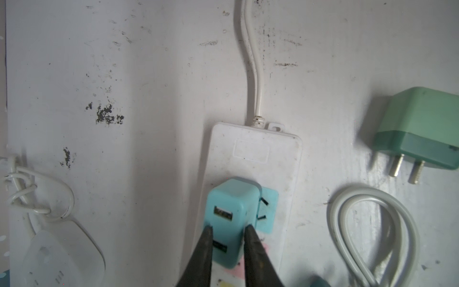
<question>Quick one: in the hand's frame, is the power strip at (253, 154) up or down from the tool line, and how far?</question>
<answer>up 1.7 centimetres</answer>
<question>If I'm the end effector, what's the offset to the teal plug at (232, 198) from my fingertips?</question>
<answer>right 0.3 centimetres / up 1.7 centimetres / forward 0.8 centimetres</answer>
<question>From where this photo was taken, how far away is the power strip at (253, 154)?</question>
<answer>13.5 centimetres</answer>
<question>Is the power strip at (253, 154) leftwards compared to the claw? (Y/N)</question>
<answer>N</answer>
